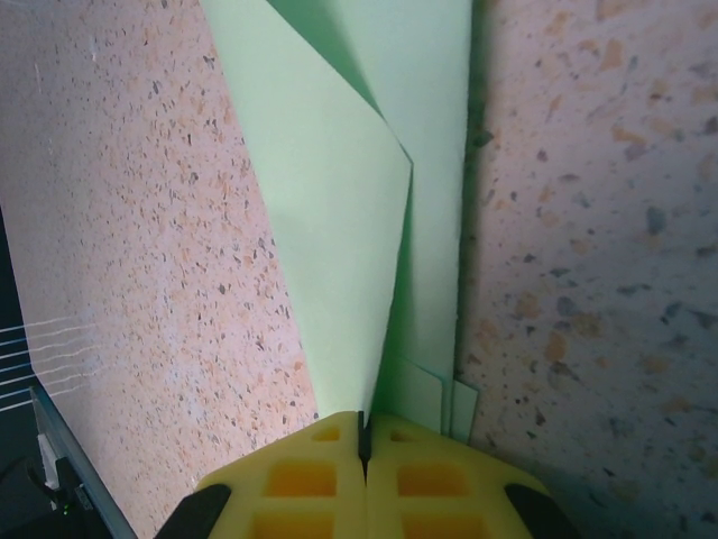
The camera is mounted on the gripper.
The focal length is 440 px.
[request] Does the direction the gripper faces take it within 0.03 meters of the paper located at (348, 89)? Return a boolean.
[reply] false
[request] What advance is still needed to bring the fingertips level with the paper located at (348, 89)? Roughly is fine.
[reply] Looking down the gripper's axis, the fingertips are behind the paper located at (348, 89) by 2 centimeters.
